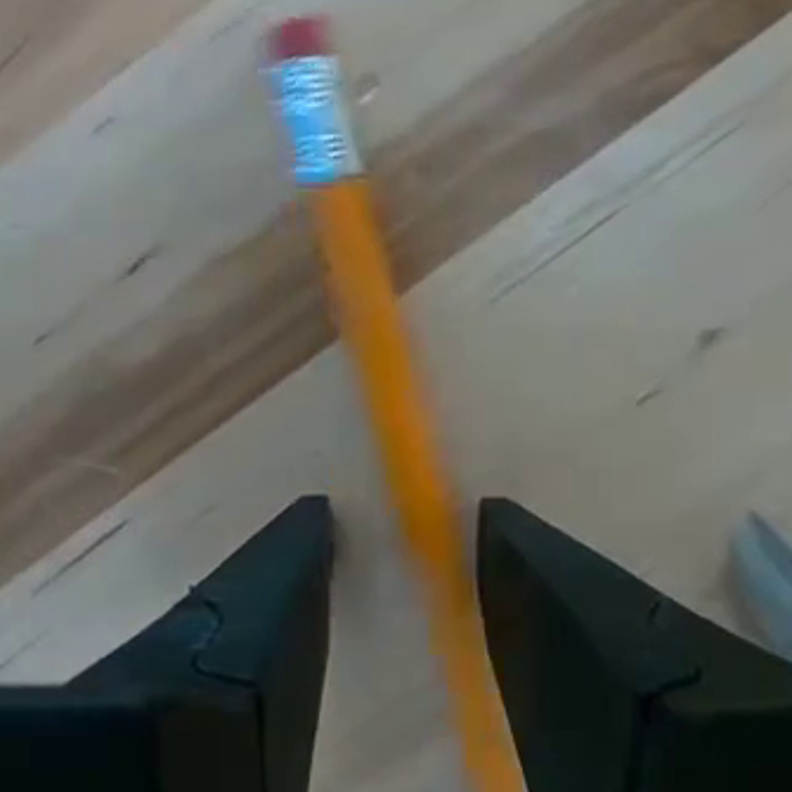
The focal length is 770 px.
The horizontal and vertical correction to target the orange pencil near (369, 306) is 1 centimeter to the left and 3 centimeters up.
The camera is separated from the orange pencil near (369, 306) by 10 centimeters.
